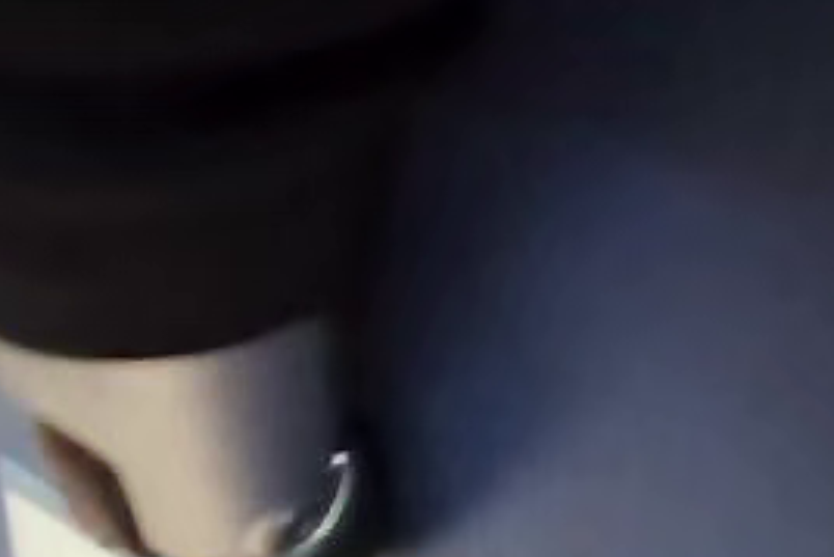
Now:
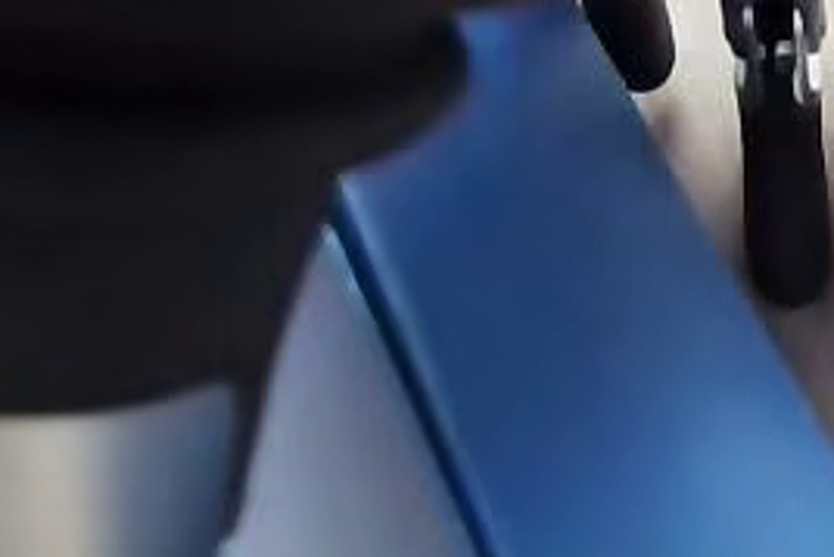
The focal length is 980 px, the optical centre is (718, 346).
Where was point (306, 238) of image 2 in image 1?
on the gripper
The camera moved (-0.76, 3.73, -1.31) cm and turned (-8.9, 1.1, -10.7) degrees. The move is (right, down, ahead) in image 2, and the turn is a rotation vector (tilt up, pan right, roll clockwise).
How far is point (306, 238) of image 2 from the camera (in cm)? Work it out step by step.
Same point in image 1: it moves with the camera, so can't triangulate
Depth ≈ 6.8 cm
